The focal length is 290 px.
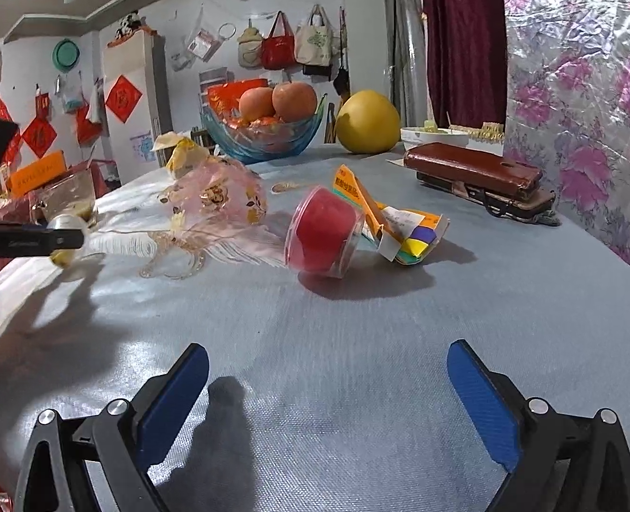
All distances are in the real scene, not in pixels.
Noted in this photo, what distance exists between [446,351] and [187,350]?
0.105m

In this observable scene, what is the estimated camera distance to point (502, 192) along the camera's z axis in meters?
0.235

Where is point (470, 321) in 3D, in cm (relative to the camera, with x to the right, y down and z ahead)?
(7.6, 3.2, 12.6)

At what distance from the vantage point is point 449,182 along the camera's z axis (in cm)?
29.3

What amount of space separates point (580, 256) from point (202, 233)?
0.324 m

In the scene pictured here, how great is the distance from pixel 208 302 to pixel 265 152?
0.417 m

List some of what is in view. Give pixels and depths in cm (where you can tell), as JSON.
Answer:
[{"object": "red plastic cup", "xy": [321, 234], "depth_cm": 15.2}, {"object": "brown wallet", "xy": [474, 172], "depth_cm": 25.3}, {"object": "colourful folded carton", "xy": [402, 229]}]

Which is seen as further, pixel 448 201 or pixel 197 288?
pixel 448 201

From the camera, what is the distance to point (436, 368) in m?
0.105

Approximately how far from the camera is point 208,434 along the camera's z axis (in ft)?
0.286

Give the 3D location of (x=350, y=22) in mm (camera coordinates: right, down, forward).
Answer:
(240, -1776, 1686)

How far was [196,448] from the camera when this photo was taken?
81mm

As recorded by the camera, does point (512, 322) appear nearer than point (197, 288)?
Yes

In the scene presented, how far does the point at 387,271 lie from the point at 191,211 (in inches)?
6.17

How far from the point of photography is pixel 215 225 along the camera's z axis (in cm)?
23.9

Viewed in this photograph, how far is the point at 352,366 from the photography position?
0.112 metres

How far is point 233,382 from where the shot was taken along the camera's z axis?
10.9 centimetres
